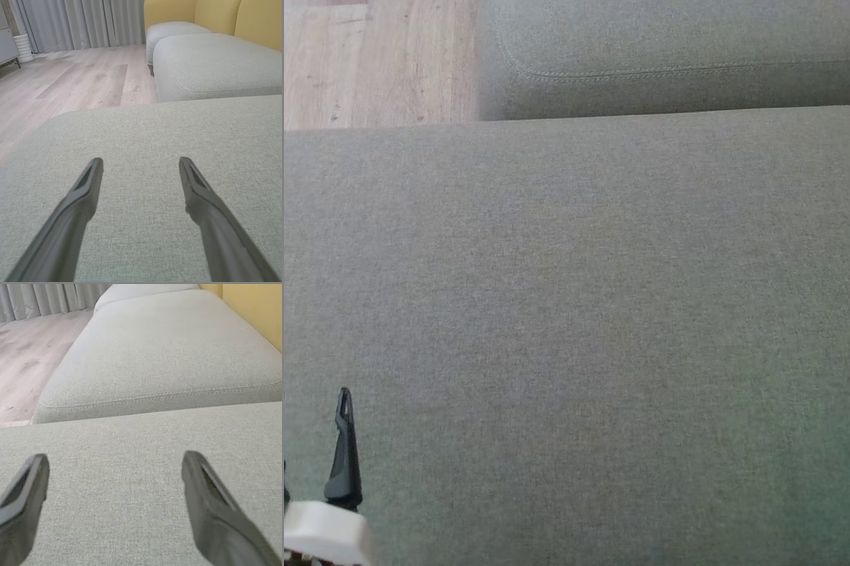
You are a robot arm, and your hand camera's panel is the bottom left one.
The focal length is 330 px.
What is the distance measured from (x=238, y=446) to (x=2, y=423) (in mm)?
1240

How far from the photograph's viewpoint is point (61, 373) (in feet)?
2.594

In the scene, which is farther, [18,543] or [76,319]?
[76,319]

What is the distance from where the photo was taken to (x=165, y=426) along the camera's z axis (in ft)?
1.469

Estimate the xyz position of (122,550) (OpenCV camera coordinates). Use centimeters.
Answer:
(-1.6, 10.5, 27.0)

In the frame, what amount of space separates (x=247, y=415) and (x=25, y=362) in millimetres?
1994

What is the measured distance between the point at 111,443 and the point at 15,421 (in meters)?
1.100

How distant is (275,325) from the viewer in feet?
2.838

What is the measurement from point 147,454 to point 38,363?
6.218 ft

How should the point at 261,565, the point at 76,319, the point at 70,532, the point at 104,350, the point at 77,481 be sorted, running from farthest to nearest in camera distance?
the point at 76,319, the point at 104,350, the point at 77,481, the point at 70,532, the point at 261,565

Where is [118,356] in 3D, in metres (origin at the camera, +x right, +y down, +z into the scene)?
(-0.054, -0.164, 0.793)

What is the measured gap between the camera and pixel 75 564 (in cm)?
26.3

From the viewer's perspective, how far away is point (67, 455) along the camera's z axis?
16.00 inches

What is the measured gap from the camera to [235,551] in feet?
0.247

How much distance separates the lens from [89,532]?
11.39 inches

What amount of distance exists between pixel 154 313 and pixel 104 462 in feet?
2.882

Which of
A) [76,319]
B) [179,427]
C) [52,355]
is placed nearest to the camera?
[179,427]

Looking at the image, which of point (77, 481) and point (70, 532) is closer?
point (70, 532)

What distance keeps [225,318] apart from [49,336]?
202.8 centimetres

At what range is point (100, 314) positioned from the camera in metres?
1.339

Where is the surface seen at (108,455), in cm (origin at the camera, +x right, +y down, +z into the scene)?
(-3.9, 3.7, 39.4)

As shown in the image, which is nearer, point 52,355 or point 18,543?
point 18,543

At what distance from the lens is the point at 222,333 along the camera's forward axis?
86.2 cm
